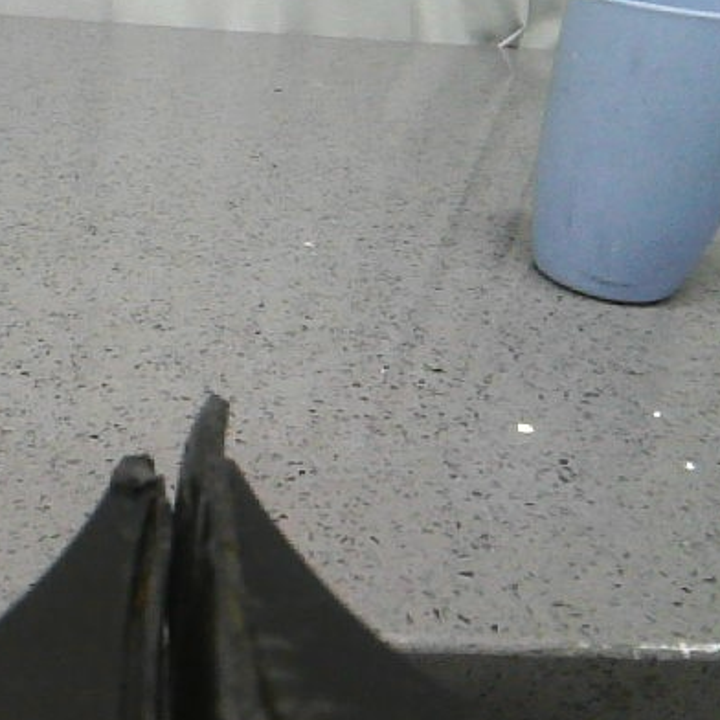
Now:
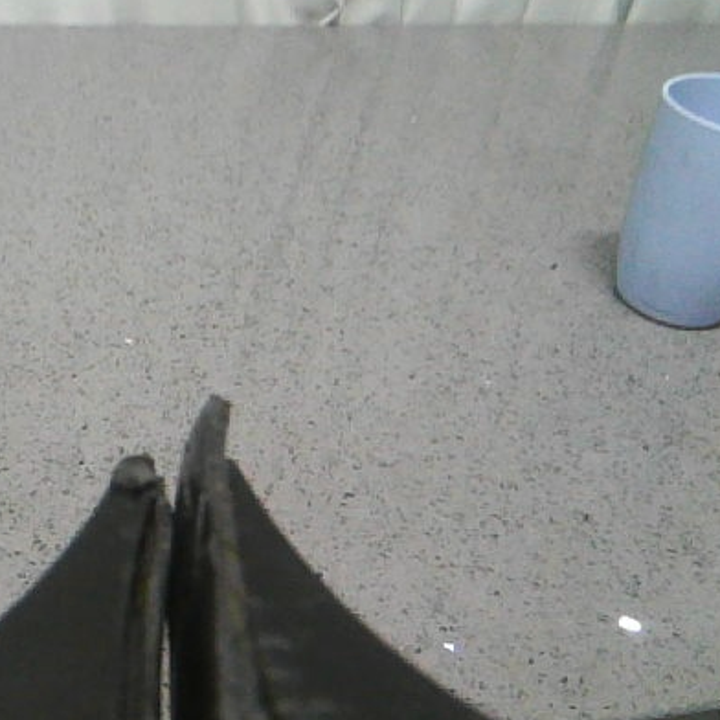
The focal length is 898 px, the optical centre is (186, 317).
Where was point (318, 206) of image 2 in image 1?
[514, 170]
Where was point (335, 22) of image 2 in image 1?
[515, 45]
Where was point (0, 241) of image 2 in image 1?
[167, 167]
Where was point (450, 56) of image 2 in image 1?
hidden
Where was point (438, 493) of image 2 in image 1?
[705, 410]
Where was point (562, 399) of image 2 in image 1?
out of view
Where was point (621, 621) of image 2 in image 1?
out of view
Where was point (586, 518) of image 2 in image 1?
out of view
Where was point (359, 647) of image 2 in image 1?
on the gripper
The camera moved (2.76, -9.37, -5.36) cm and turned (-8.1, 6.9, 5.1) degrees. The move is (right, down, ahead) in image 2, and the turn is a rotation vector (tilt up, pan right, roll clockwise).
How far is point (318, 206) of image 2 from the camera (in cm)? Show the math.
Same point in image 1: (514, 170)
Lens distortion: small
Corrected for the turn = (514, 170) rotated by (8.1, -6.9, -5.1) degrees = (386, 19)
Parallax in y = 19 - 206 = -187 px
Pixels from centre = 19 - 317 = -298 px
Depth = (focal length · move down - pixels from centre · move ahead) / parallax = (898 · (-9.37) - (-298) · (-5.36)) / (-187) = (-8414.26 - 1597.28) / (-187) = -10011.54 / (-187) = 53.5 cm
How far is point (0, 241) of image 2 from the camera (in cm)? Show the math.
Same point in image 1: (167, 167)
Lens distortion: small
Corrected for the turn = (167, 167) rotated by (8.1, -6.9, -5.1) degrees = (36, 37)
Parallax in y = 37 - 241 = -204 px
Pixels from centre = 37 - 317 = -280 px
Depth = (focal length · move down - pixels from centre · move ahead) / parallax = (898 · (-9.37) - (-280) · (-5.36)) / (-204) = (-8414.26 - 1500.8) / (-204) = -9915.06 / (-204) = 48.6 cm
